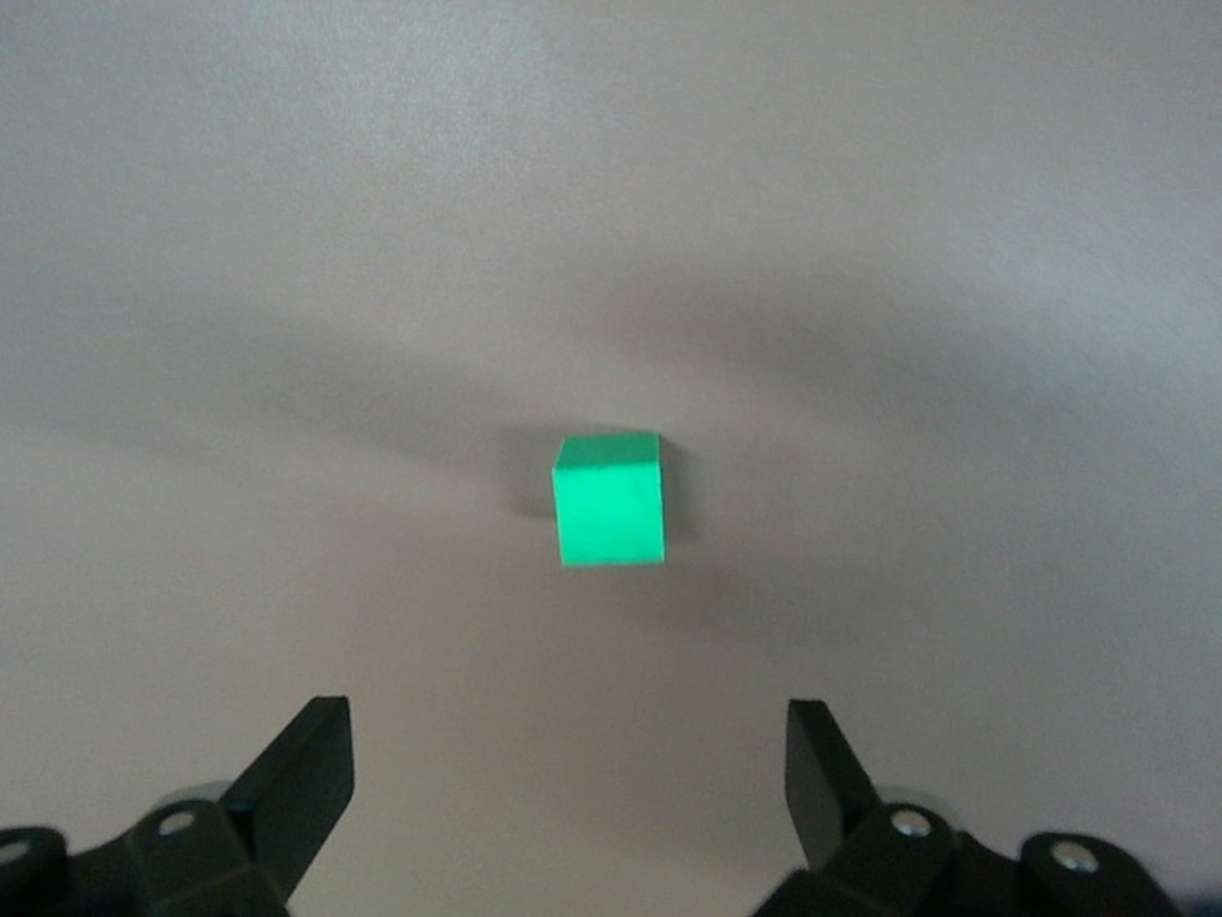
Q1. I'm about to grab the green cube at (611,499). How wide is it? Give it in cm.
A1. 3.3 cm

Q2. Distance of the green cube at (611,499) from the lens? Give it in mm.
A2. 226 mm

